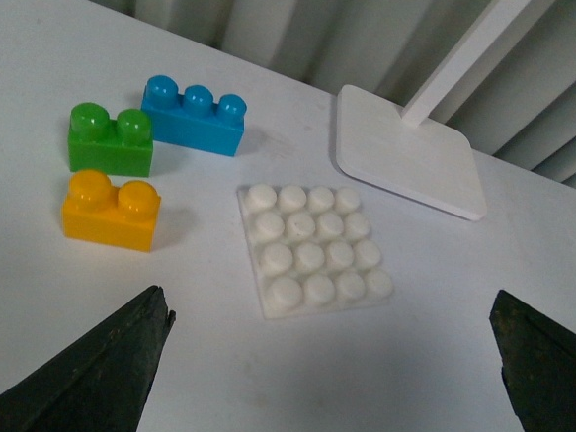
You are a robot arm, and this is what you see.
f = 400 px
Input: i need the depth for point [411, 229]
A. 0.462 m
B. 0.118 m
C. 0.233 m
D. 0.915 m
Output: A.
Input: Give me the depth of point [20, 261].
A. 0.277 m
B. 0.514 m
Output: A.
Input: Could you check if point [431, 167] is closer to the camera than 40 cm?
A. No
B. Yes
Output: A.
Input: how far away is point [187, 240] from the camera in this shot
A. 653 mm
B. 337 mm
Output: B.
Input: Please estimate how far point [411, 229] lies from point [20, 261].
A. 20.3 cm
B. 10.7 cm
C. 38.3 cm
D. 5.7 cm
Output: C.
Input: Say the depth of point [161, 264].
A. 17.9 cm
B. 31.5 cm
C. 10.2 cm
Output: B.
